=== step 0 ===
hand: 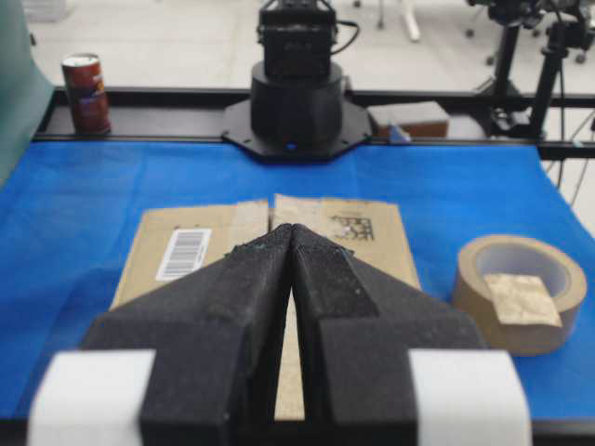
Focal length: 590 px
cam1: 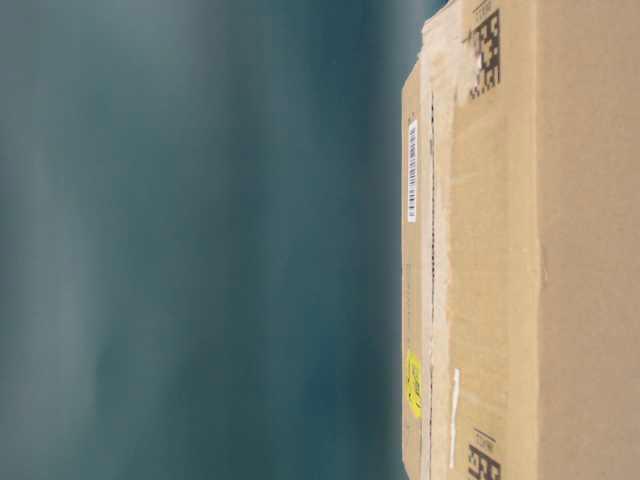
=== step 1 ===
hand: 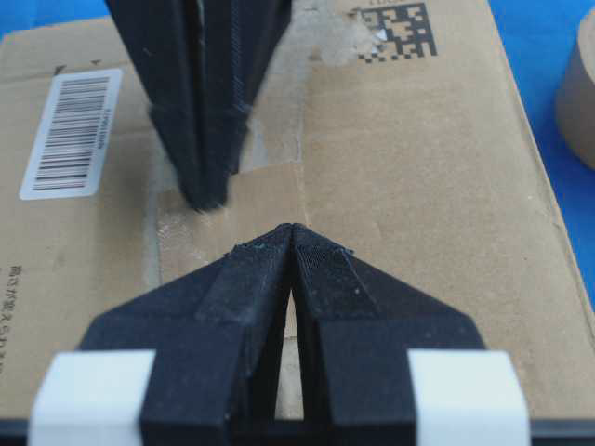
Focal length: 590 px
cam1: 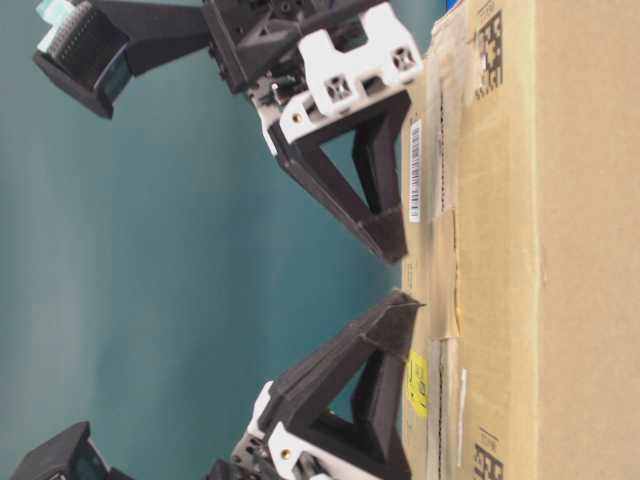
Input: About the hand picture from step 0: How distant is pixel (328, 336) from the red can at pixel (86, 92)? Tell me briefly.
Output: Around 86.6cm, point to point.
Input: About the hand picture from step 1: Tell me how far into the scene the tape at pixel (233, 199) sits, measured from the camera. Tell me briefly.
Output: 18.7cm from the camera.
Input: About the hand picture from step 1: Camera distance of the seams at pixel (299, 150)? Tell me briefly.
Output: The depth is 19.5cm.
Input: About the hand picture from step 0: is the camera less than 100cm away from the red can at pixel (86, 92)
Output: Yep
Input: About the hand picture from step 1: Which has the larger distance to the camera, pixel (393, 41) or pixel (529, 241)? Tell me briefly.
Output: Pixel (393, 41) lies farther out.
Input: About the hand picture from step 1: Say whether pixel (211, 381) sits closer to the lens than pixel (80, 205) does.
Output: Yep
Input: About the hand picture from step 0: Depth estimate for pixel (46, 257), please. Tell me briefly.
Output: Approximately 59.7cm.
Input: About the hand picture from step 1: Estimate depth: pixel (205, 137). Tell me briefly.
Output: About 16.1cm.
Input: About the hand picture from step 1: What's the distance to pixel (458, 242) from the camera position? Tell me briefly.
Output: Roughly 17.0cm.
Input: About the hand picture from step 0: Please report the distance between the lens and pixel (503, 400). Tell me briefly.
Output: That's 6.1cm.
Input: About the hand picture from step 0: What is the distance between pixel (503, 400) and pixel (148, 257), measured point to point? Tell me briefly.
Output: It's about 36.5cm.
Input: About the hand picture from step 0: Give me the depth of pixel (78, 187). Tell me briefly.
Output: Roughly 72.0cm from the viewpoint.
